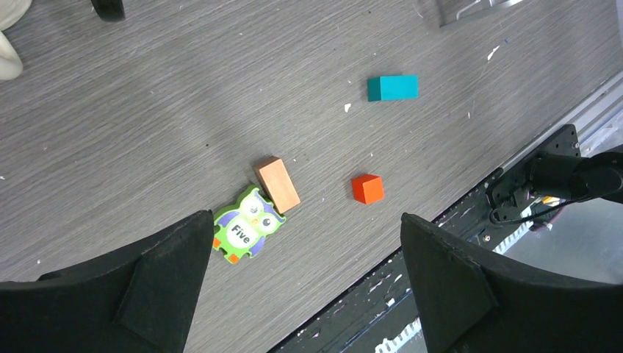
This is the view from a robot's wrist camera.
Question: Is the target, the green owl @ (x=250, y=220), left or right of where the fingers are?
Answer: left

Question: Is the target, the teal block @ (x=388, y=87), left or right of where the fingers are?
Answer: right

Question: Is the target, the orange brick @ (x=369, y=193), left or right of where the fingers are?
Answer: right

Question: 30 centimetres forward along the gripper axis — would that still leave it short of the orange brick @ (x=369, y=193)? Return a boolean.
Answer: false

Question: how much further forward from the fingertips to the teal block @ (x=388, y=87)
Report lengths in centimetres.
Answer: about 20.8 centimetres

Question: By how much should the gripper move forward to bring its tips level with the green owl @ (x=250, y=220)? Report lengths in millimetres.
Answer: about 84 millimetres

